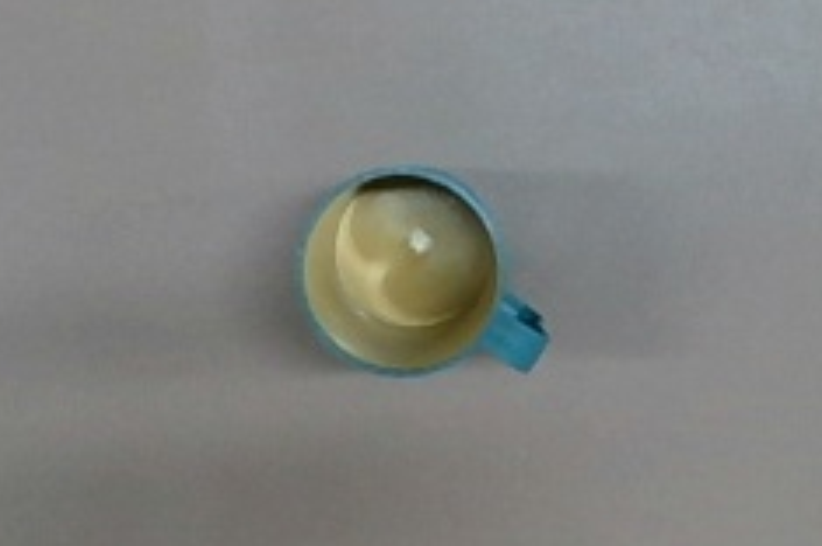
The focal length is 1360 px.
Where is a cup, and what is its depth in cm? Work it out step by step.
Position in the image: (404, 292)
Edge pixels: (415, 171), (427, 373)
Apparent size = sqrt((427 - 415)^2 + (373 - 171)^2) = 202 px
Physical size: about 9.2 cm
Depth = focal length * physical size / apparent size = 1360 * 9.2 / 202 = 61.9 cm
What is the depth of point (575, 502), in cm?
62.3
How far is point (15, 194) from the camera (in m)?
0.63
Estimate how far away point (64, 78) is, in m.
0.62
